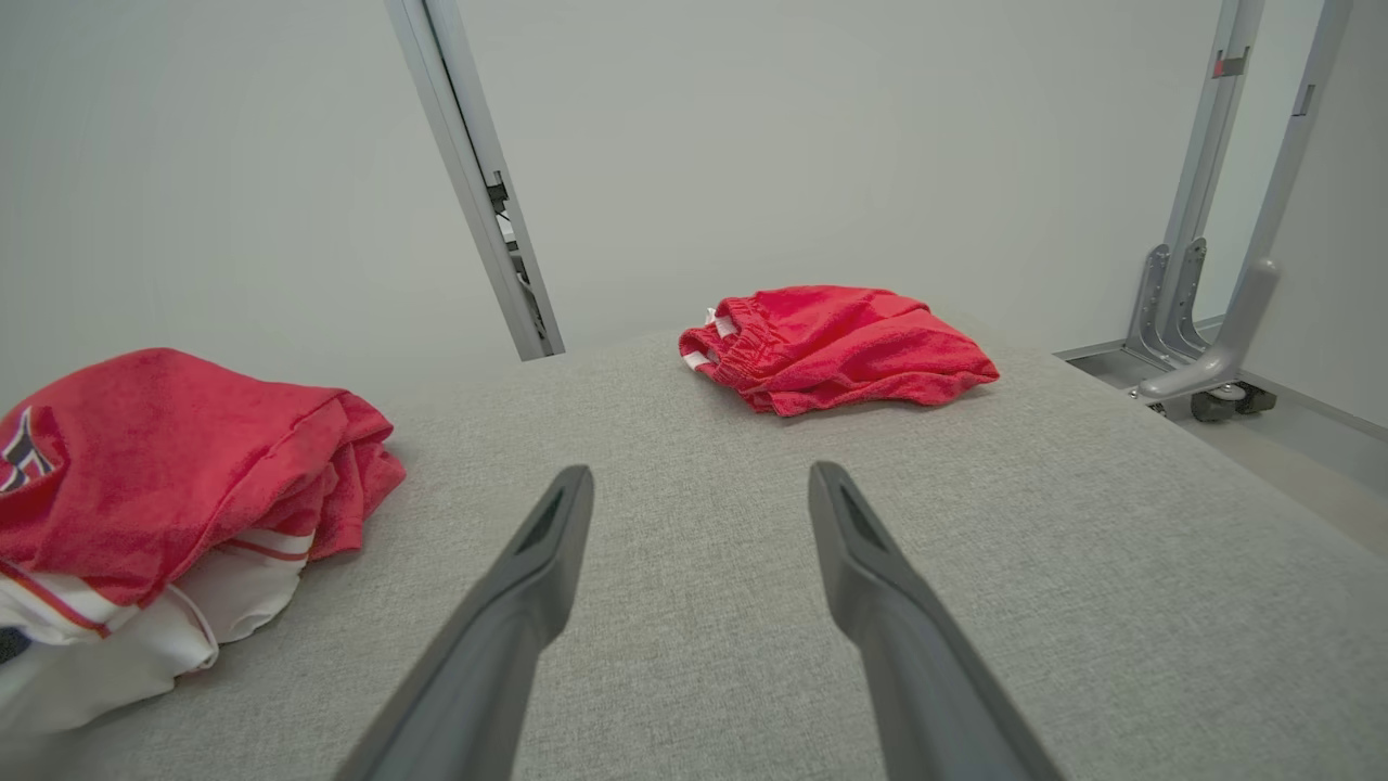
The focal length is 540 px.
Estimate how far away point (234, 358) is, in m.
0.710
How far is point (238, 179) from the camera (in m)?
0.621
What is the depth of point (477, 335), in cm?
75.9
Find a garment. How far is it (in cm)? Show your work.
Pixel: (817, 348)
Endpoints: (684, 359), (967, 337)
Apparent size = √((967 − 684)² + (359 − 337)²) = 284 px
Actual size ≈ 18.3 cm
Distance from the camera = focal length × actual size / apparent size = 540 × 18.3 / 284 = 34.8 cm
